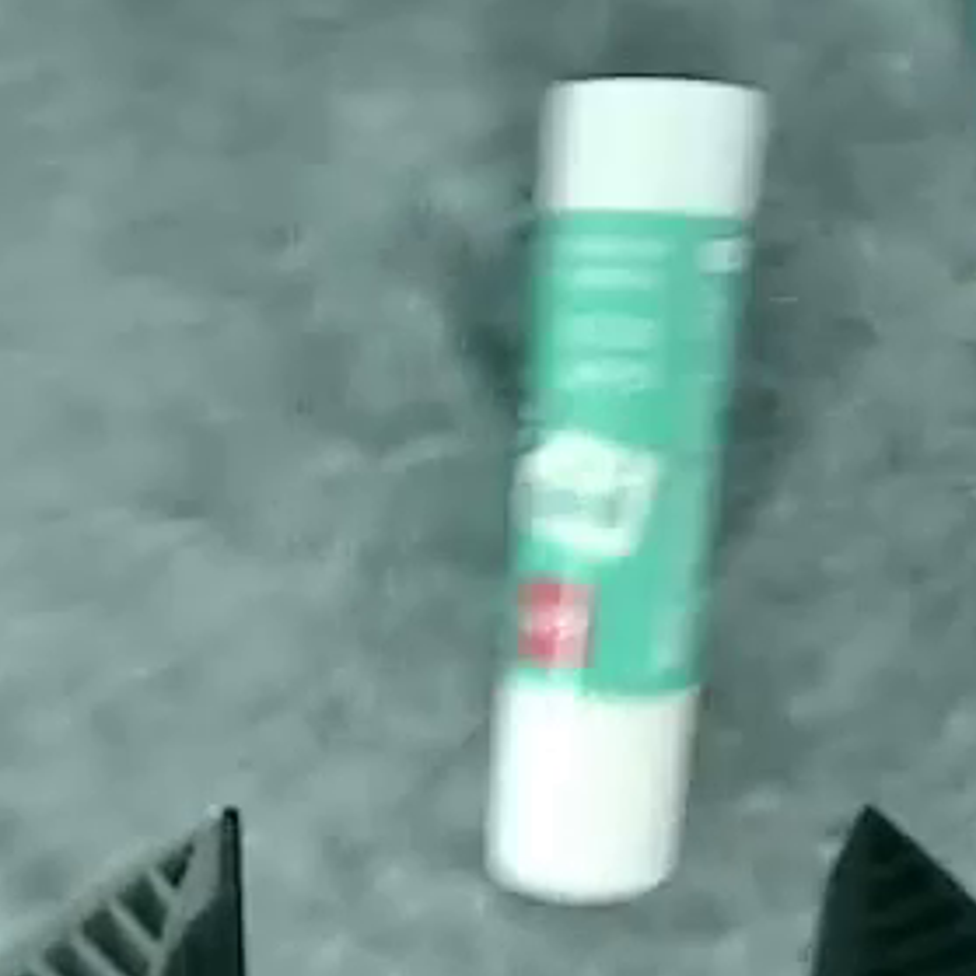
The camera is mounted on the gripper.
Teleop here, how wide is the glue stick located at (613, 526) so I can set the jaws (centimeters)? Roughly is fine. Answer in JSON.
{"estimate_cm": 2}
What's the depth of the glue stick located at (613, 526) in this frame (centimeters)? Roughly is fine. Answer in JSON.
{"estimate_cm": 16}
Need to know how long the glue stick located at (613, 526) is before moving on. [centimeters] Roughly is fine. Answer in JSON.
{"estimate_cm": 8}
